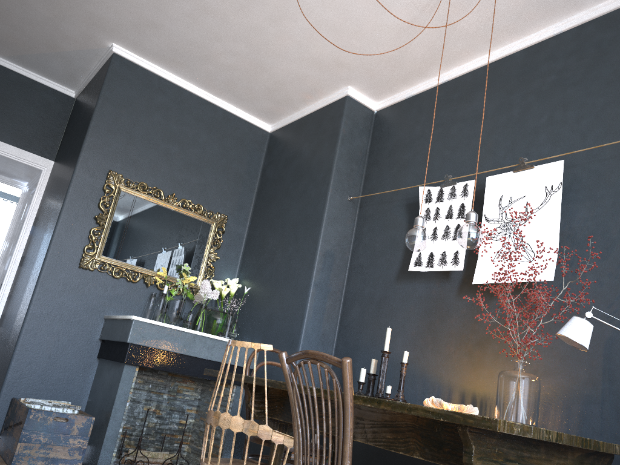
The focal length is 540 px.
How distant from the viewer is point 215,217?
4.56 m

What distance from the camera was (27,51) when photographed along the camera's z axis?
14.9ft

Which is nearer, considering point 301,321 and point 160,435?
point 301,321

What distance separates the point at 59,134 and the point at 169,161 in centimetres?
136

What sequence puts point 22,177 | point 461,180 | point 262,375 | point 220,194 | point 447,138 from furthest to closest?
point 22,177
point 220,194
point 262,375
point 447,138
point 461,180

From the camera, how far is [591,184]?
267 centimetres

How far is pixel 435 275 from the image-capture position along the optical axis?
328 cm

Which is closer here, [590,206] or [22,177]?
[590,206]

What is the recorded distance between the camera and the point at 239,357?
12.8 ft

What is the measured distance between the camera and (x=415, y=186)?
139 inches

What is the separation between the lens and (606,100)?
2749mm

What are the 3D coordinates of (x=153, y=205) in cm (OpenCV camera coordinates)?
(-124, -28, 424)

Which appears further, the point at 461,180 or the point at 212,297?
the point at 212,297

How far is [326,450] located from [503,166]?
187 cm

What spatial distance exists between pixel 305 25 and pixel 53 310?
2.60 metres

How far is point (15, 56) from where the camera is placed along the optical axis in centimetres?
465

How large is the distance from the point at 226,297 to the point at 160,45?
81.5 inches

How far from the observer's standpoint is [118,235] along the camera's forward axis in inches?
159

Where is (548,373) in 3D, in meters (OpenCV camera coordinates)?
(1.13, 0.63, 2.54)

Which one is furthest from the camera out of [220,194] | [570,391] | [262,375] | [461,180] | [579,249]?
[220,194]

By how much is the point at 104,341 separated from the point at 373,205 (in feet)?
7.17

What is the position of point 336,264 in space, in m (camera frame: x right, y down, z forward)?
(0.20, 0.17, 3.91)

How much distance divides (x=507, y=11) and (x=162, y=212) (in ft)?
9.24
